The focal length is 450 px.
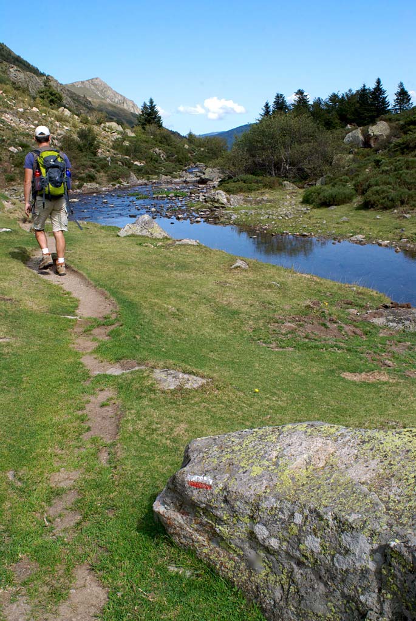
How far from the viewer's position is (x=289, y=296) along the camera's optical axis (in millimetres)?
17016

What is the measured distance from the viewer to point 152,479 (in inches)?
230

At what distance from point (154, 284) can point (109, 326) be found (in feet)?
16.7

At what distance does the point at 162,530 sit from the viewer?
4.74 meters

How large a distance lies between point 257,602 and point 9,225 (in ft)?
68.5

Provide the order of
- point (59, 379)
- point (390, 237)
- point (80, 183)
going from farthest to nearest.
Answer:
point (80, 183) → point (390, 237) → point (59, 379)

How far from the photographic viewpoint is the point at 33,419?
6.98 m

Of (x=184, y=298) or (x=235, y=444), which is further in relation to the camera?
(x=184, y=298)

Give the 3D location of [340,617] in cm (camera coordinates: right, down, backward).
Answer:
(105, 245, -357)

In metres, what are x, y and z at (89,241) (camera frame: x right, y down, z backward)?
(-5.90, -3.46, -22.31)

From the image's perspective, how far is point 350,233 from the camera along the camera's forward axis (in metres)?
34.8

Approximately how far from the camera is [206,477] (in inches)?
168

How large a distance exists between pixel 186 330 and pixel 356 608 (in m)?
9.40

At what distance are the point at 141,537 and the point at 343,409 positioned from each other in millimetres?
5575

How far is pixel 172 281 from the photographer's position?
17.2 metres

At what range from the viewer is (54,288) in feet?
46.3

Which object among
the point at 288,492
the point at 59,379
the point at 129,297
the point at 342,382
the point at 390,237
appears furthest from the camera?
the point at 390,237

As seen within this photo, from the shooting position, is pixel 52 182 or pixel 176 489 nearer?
pixel 176 489

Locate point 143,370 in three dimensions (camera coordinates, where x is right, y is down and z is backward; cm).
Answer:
(-130, 121, -896)

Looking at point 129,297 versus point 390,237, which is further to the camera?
point 390,237

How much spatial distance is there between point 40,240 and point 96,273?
2701mm

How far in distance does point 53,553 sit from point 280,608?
2.33 metres

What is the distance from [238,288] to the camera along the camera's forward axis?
673 inches
